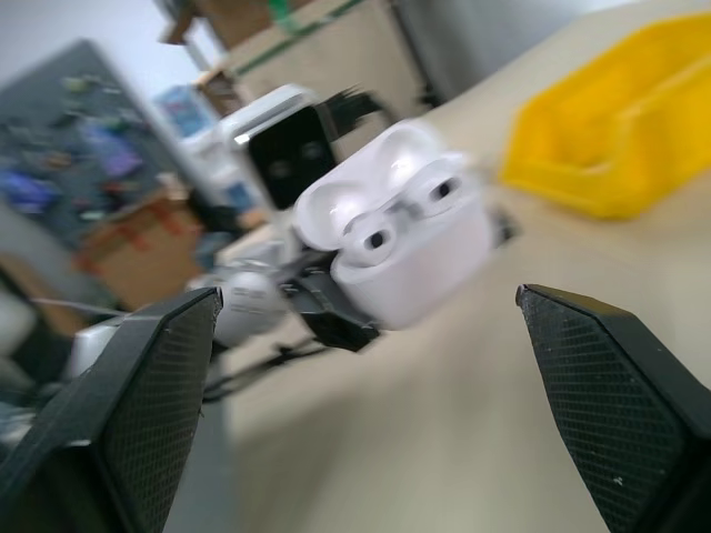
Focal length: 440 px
What distance separates the spot at pixel (472, 189) from the camera? No need to be exact.
Estimated at 5 inches.
What distance separates the spot at pixel (542, 335) from the camera? No need to be exact.
Estimated at 4 inches.
What distance separates the spot at pixel (628, 163) from the camera? No need to be exact.
Estimated at 11 inches.
What distance separates the spot at pixel (249, 325) from the camera? No need to be exact.
Estimated at 12 inches.
What distance separates the spot at pixel (339, 463) from the camera? No need to be exact.
Estimated at 10 inches.
What distance separates the spot at pixel (656, 128) from the camera? No need to be exact.
Estimated at 11 inches.
depth of the spot at pixel (410, 248)
No need to be exact.
The depth is 5 inches.
Next, the distance between the spot at pixel (410, 248) and the spot at pixel (472, 189). No need to be exact.
Somewhere around 1 inch.
